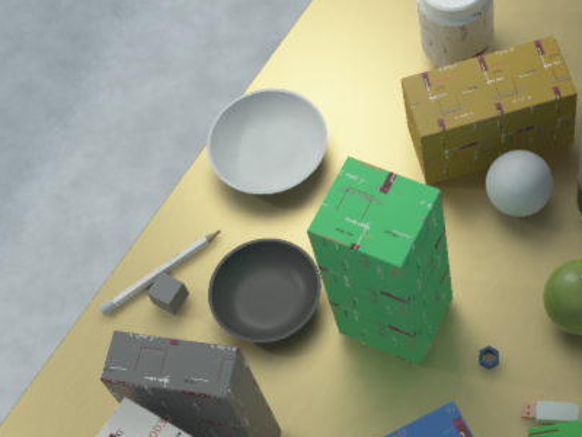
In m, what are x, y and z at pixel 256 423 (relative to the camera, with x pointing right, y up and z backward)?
(-0.026, -0.155, -0.982)

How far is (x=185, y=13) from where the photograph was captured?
7.810ft

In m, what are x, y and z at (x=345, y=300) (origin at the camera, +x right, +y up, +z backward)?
(0.043, -0.065, -1.022)

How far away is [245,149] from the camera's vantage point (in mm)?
1195

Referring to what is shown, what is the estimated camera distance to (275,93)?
1.197 metres

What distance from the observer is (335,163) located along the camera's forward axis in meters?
1.178

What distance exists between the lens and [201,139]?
2.250m

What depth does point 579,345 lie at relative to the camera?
106.1cm

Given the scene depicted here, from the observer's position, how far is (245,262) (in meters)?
1.135

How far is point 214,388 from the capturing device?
2.940 ft

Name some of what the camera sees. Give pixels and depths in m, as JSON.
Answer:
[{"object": "pencil", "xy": [156, 274], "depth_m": 1.144}, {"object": "box", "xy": [197, 395], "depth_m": 0.900}]
